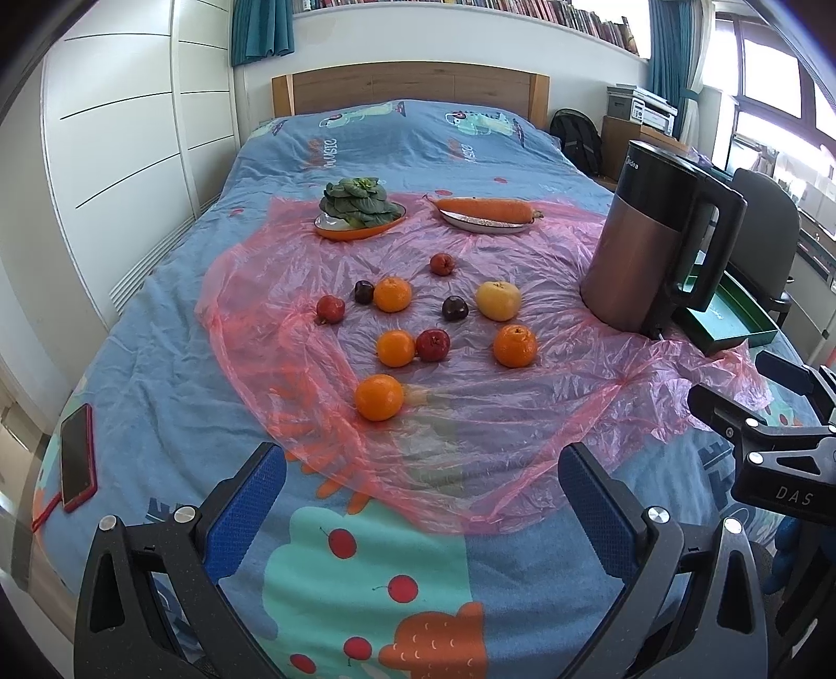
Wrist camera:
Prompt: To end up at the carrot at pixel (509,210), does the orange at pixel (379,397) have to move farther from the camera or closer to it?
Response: farther

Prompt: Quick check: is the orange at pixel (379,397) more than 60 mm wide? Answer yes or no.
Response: no

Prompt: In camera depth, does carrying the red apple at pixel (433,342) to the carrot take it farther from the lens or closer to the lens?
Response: farther

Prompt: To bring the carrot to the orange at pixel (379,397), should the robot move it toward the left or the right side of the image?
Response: left

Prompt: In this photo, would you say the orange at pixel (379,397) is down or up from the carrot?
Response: down

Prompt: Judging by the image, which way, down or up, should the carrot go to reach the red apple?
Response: down

